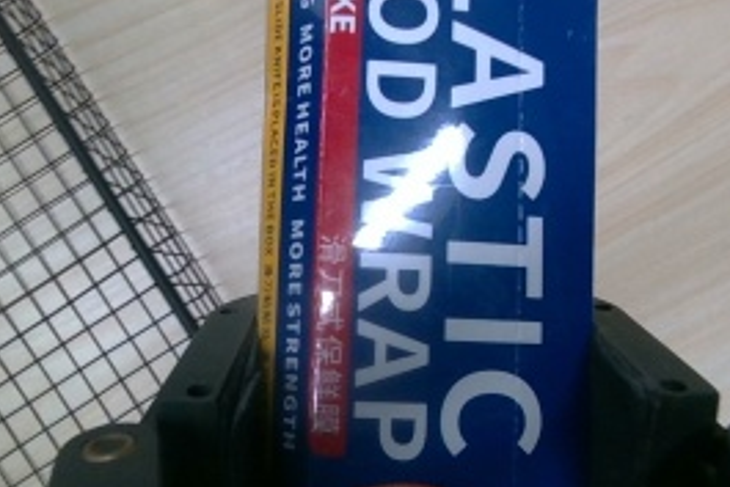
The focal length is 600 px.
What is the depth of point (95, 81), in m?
0.247
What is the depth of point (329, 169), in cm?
8.1
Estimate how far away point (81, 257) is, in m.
0.249
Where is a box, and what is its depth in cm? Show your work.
Location: (428, 226)
Opposite edges: (260, 295), (590, 301)
Apparent span = sqrt((590 - 260)**2 + (301 - 295)**2) = 330 px
Real span ~ 4.6 cm
Depth = focal length * real span / apparent span = 600 * 4.6 / 330 = 8.4 cm
